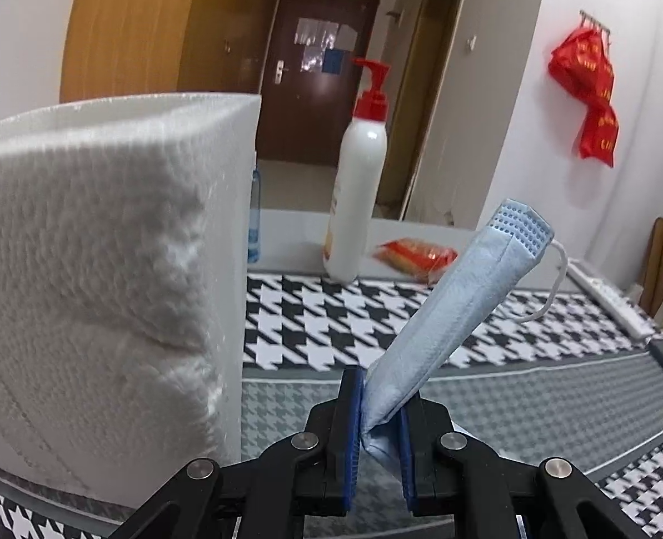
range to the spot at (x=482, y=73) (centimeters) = 130
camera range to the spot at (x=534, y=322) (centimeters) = 31
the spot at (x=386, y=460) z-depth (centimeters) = 9
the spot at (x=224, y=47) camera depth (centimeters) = 153
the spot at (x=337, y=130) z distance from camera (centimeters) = 356
